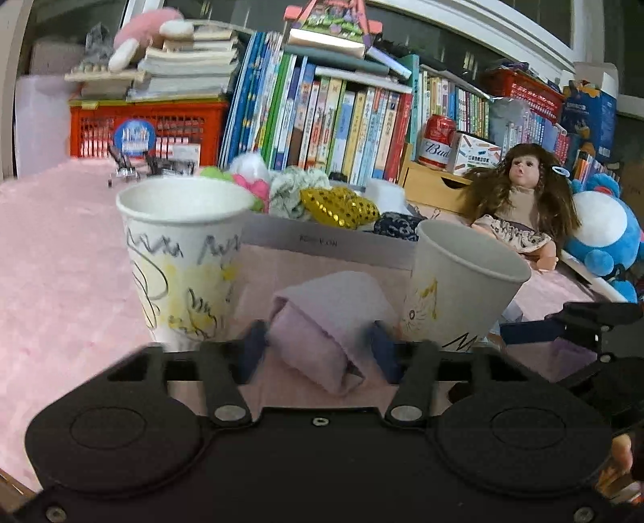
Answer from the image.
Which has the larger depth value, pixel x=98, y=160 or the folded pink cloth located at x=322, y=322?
Pixel x=98, y=160.
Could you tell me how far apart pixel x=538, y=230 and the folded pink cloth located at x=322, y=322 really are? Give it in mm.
508 millimeters.
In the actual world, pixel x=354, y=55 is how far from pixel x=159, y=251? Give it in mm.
584 millimeters.
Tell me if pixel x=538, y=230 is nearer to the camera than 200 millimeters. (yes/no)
No.
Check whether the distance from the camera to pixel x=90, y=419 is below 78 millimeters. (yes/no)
Yes.
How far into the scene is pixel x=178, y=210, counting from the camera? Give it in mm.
169 millimeters.
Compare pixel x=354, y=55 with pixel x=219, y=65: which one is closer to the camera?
Pixel x=219, y=65.
